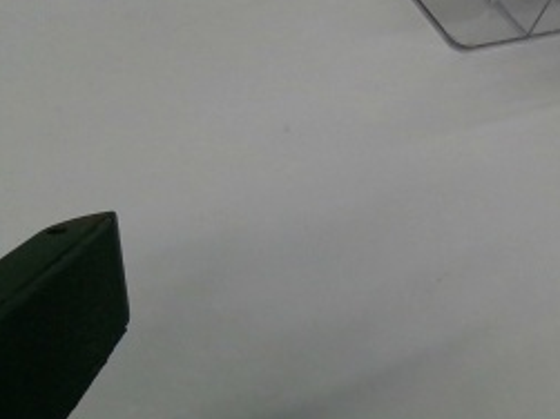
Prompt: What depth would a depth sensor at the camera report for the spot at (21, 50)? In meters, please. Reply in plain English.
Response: Along the camera's viewing axis, the spot at (21, 50) is 0.200m out.

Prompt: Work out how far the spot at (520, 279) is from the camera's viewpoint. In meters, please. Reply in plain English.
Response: The spot at (520, 279) appears at a camera distance of 0.160m.

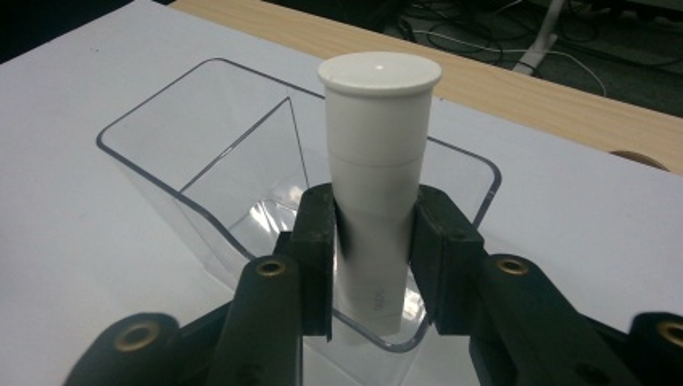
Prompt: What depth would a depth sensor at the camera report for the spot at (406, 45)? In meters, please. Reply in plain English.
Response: Along the camera's viewing axis, the spot at (406, 45) is 0.370m out.

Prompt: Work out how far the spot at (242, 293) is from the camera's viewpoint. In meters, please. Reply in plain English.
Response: The spot at (242, 293) appears at a camera distance of 0.064m.

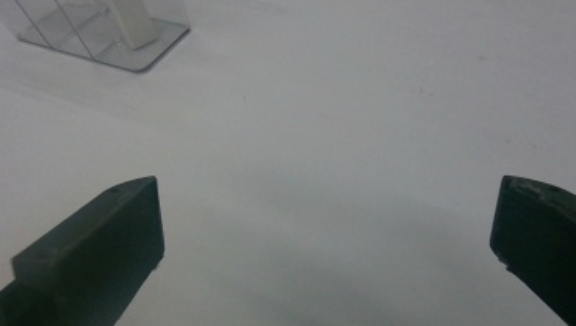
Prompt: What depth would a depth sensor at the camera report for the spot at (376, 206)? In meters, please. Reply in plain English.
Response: Along the camera's viewing axis, the spot at (376, 206) is 0.153m out.

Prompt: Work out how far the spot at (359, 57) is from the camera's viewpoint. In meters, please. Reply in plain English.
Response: The spot at (359, 57) appears at a camera distance of 0.219m.

